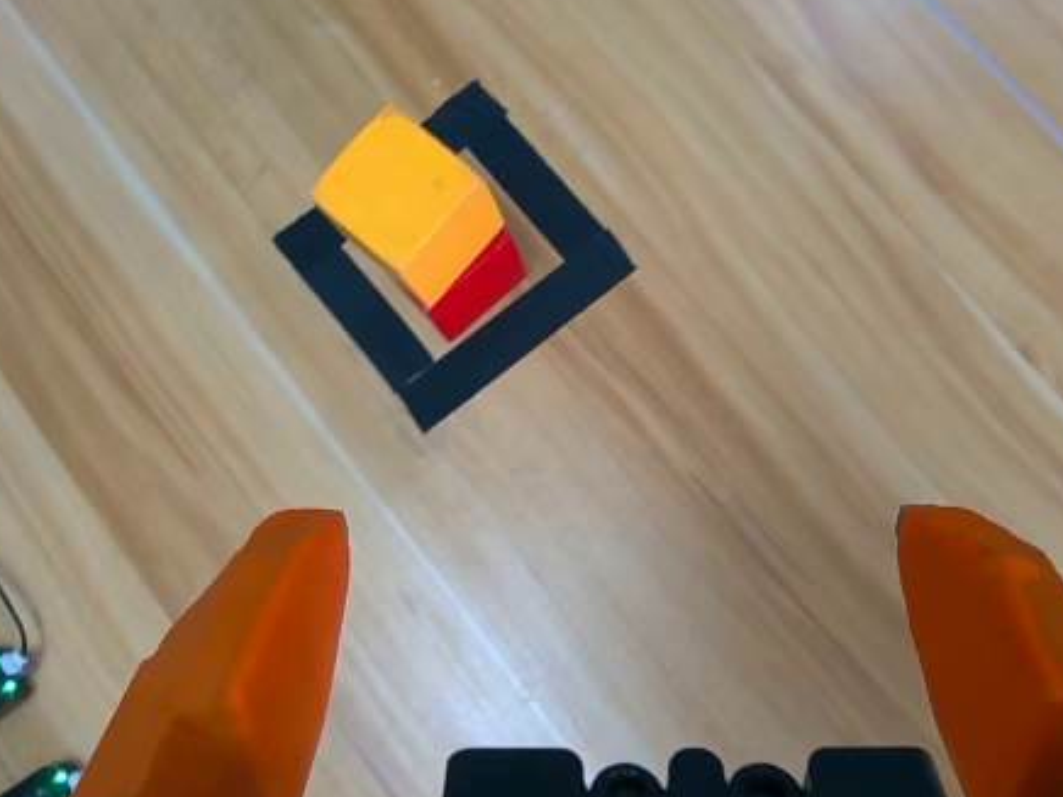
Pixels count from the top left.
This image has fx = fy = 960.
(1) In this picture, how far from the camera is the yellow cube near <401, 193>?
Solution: It's about 29.0 centimeters away.
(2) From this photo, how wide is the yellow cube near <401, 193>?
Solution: 5.1 centimeters
